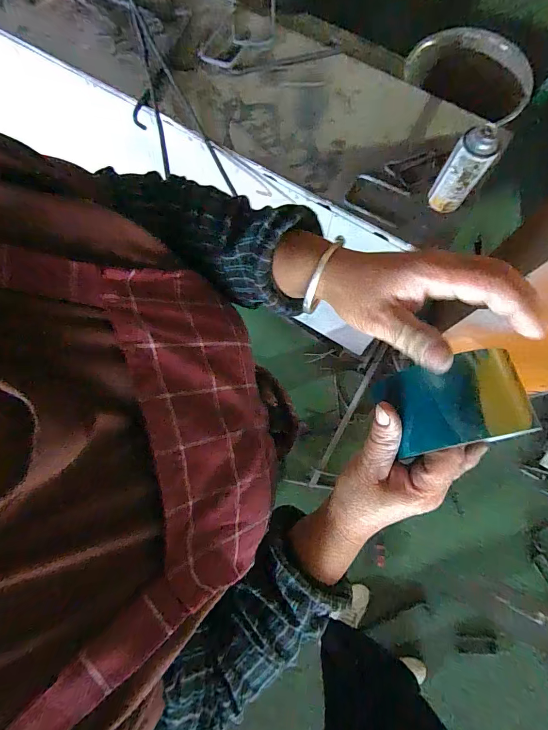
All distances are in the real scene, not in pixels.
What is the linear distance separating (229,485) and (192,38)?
924mm

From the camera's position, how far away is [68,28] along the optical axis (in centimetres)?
77.1

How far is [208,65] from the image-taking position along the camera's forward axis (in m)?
0.740

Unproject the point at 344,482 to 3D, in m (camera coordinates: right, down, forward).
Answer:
(0.056, 0.094, 0.291)

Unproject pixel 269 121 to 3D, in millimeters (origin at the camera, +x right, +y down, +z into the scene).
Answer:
(-8, -482, 720)

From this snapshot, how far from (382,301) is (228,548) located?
0.674 feet

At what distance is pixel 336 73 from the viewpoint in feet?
2.395

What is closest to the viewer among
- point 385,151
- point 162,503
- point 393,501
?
point 162,503

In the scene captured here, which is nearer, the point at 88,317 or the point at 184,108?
the point at 88,317

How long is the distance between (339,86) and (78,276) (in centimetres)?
74.7

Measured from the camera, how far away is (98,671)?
0.609 feet

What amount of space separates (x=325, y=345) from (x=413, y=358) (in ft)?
3.744

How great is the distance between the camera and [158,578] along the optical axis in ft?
0.714

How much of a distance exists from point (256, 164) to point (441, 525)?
4.117 ft

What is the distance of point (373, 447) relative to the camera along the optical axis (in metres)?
0.273

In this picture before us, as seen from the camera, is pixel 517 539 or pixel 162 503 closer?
pixel 162 503

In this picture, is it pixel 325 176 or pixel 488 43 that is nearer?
pixel 325 176

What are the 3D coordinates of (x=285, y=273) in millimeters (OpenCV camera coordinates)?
(10, -74, 294)

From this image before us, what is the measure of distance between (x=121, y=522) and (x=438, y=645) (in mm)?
1474

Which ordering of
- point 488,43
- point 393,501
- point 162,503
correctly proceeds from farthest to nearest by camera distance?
point 488,43
point 393,501
point 162,503

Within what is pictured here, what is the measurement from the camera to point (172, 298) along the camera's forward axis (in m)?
0.280

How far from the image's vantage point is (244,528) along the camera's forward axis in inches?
10.82

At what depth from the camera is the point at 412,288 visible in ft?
0.794
